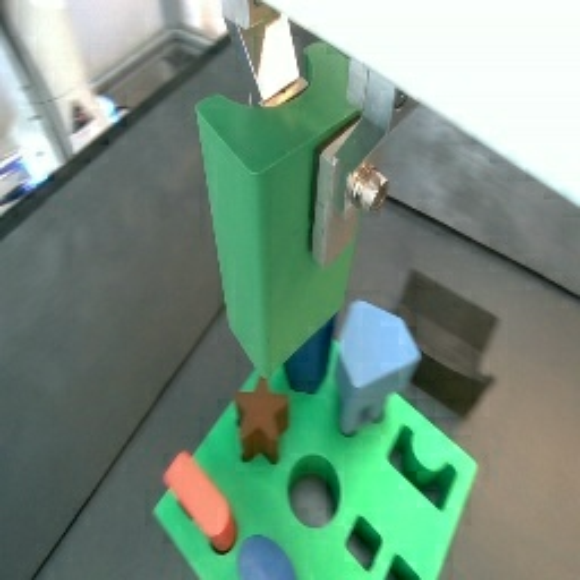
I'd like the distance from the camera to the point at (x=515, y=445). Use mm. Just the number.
412
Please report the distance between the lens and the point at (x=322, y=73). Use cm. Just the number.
14.6
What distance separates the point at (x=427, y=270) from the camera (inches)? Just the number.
21.2
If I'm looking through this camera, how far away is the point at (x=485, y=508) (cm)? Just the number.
38.1
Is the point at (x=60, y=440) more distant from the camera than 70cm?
no
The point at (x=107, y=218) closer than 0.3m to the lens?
no
